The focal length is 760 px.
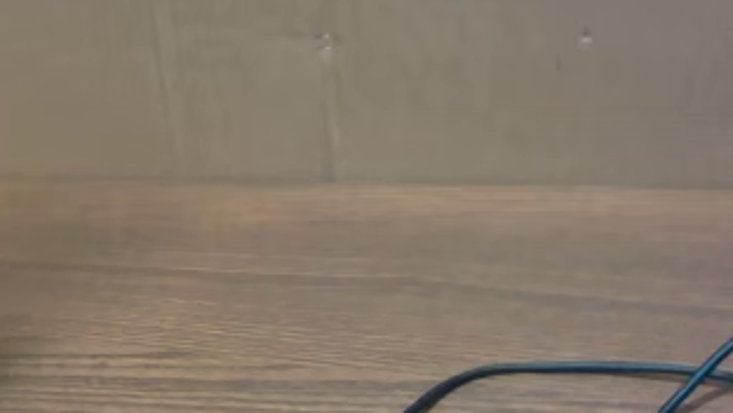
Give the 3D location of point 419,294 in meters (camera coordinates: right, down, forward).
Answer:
(0.031, 0.055, 0.490)

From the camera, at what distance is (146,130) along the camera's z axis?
2.194 feet

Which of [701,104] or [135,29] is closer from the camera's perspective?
[701,104]

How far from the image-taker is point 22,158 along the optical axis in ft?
2.318

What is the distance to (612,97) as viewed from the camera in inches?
23.14

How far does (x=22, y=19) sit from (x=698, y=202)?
0.567m

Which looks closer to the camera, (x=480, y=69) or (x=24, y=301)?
(x=24, y=301)

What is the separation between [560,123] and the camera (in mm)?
601

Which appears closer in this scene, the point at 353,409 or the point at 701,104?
the point at 353,409

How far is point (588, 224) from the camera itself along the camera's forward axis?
564 millimetres

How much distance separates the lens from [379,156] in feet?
2.094

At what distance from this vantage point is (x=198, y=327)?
466mm

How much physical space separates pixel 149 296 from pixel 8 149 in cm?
31.4

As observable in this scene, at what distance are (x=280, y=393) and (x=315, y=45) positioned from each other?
306 millimetres

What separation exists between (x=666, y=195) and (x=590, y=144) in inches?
2.48

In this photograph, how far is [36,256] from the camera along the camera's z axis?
0.563 meters

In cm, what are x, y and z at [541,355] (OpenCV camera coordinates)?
(9.1, 8.0, 42.9)

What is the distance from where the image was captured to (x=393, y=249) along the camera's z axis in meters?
0.543

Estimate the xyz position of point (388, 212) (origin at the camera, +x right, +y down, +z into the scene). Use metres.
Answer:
(0.015, 0.004, 0.598)

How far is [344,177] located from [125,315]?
23.9 centimetres

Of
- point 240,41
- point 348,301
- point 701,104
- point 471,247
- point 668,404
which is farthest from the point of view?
point 240,41

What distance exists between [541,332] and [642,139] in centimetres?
21.4

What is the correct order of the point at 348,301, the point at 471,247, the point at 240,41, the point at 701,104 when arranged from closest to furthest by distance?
the point at 348,301
the point at 471,247
the point at 701,104
the point at 240,41
